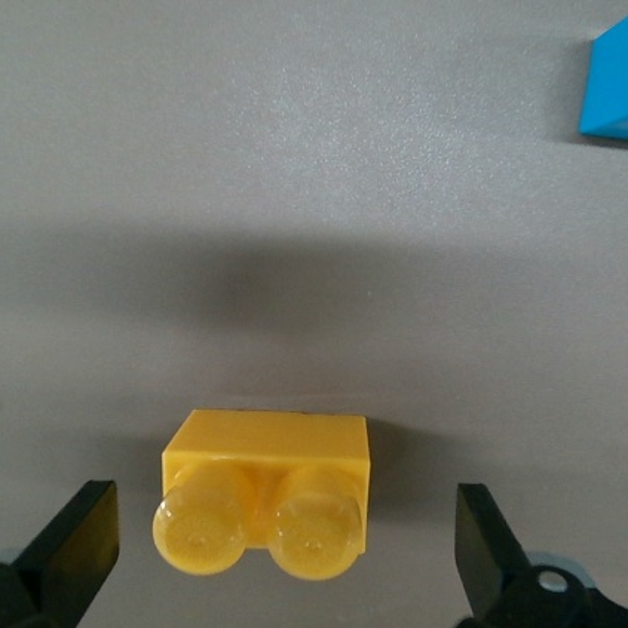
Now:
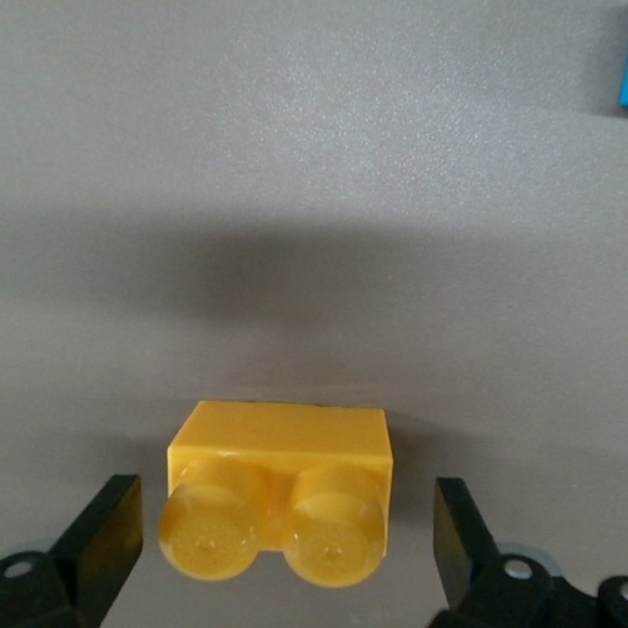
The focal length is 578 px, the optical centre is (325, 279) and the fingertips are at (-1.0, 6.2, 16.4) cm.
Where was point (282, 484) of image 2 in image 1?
[268, 485]
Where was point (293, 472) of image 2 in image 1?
[278, 475]
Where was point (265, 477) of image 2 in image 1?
[252, 479]
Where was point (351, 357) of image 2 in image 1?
[335, 367]
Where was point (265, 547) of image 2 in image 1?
[251, 543]
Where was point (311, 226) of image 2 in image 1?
[295, 246]
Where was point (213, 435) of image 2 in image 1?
[204, 441]
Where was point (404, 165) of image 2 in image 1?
[381, 189]
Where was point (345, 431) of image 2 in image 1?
[328, 437]
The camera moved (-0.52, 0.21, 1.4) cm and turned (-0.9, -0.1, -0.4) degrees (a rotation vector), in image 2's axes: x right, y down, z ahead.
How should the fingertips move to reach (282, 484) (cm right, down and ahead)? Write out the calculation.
Same point in image 1: (268, 485)
Lens distortion: small
With the camera's turn undone = (268, 485) rotated by (0.9, 0.1, 0.4) degrees = (268, 474)
Disparity in x = 268 - 282 = -14 px
Pixels from centre = 268 - 325 = -57 px
Depth = (focal length * move right - pixels from centre * move ahead) / disparity = (578 * (-0.52) - (-57) * 1.4) / (-14) = (-300.56 - (-79.8)) / (-14) = -220.76 / (-14) = 15.8 cm
Right of the camera = (x - centre x) * depth / focal length = (282 - 325) * 15.8 / 578 = -1.2 cm
Down from the camera = (y - centre y) * depth / focal length = (484 - 279) * 15.8 / 578 = 5.6 cm
Offset = (right, down, depth) - fingertips = (-1.2, 5.6, 15.8) - (-1.0, 6.2, 16.4) = (-0.2, -0.6, -0.6) cm
Would closing now pinch that exact spot? yes
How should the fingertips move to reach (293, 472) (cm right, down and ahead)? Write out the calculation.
Same point in image 1: (278, 475)
Lens distortion: small
With the camera's turn undone = (278, 475) rotated by (0.9, 0.1, 0.4) degrees = (278, 465)
Disparity in x = 278 - 293 = -15 px
Pixels from centre = 278 - 325 = -47 px
Depth = (focal length * move right - pixels from centre * move ahead) / disparity = (578 * (-0.52) - (-47) * 1.4) / (-15) = (-300.56 - (-65.8)) / (-15) = -234.76 / (-15) = 15.7 cm
Right of the camera = (x - centre x) * depth / focal length = (293 - 325) * 15.7 / 578 = -0.9 cm
Down from the camera = (y - centre y) * depth / focal length = (472 - 279) * 15.7 / 578 = 5.2 cm
Offset = (right, down, depth) - fingertips = (-0.9, 5.2, 15.7) - (-1.0, 6.2, 16.4) = (0.1, -1.0, -0.7) cm
Would closing now pinch that exact spot? maybe
